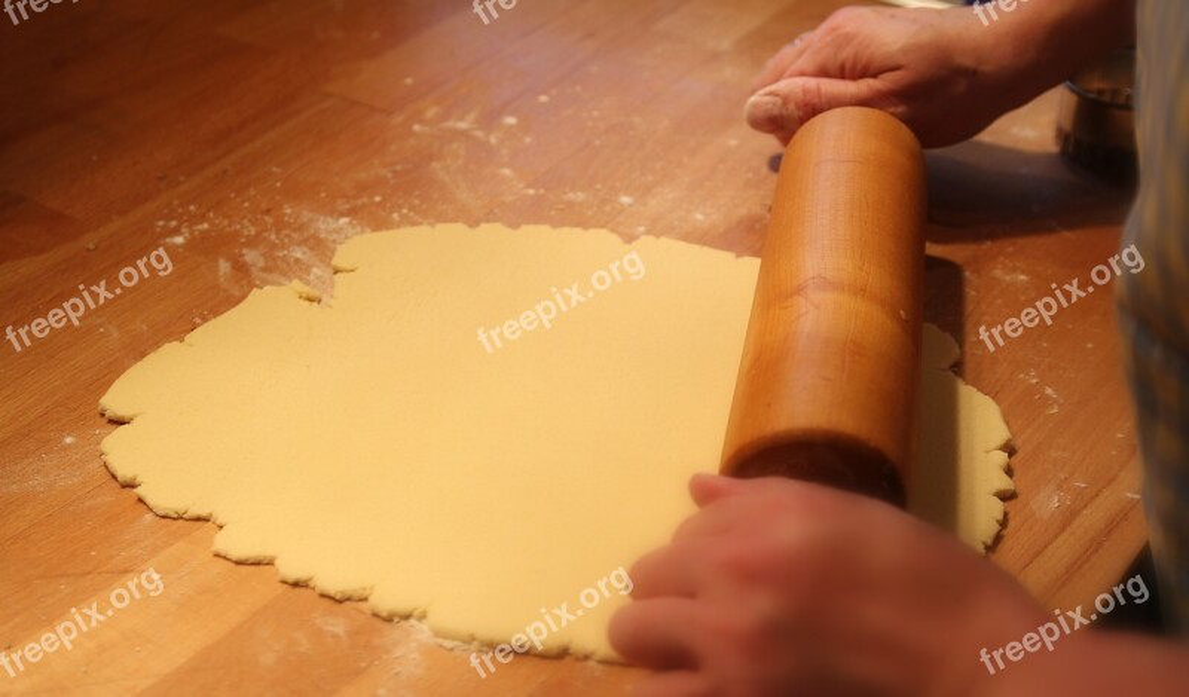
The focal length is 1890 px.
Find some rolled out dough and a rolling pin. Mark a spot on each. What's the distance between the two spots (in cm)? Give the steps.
Rolled out dough: at (480, 425), depth ≈ 97.9 cm
Rolling pin: at (837, 312), depth ≈ 91.1 cm
Offset across the image ≈ 18.5 cm
Depth offset = 97.9 − 91.1 = 6.8 cm
Straight-line distance = √(offset across the image² + depth offset²) = √(18.5² + 6.8²) = 19.7 cm
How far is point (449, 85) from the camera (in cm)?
127.6
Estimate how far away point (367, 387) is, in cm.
100.2
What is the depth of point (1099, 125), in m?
1.185
